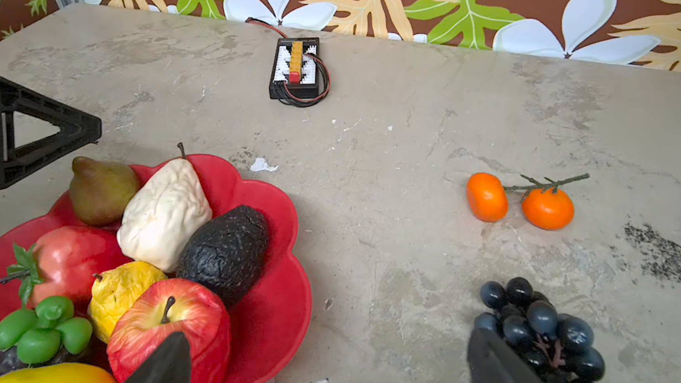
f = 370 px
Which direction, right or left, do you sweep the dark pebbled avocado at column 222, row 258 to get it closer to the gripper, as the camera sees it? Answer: right
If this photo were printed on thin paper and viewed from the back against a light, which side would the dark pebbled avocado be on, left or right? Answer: right
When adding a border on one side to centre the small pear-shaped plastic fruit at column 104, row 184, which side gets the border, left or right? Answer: left
